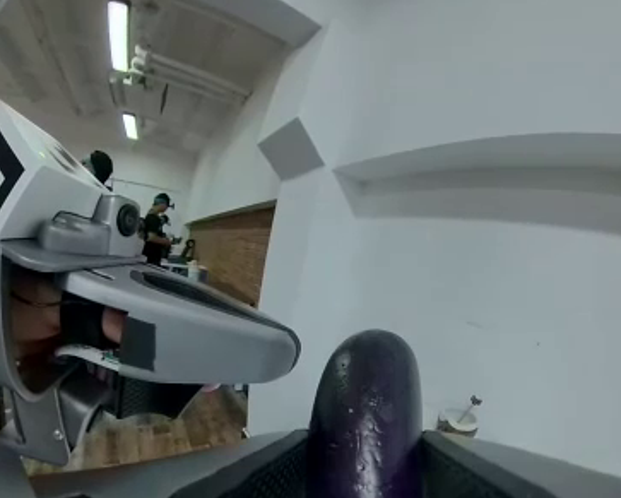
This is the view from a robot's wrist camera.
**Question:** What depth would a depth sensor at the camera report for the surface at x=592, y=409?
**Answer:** Close to 27.1 cm.

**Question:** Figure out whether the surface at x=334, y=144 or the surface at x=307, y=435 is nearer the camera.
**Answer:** Should be the surface at x=307, y=435.

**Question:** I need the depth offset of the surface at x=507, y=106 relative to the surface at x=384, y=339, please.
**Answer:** Approximately 38.2 cm.

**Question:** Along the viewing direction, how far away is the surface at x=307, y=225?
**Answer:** Maybe 107.8 cm.

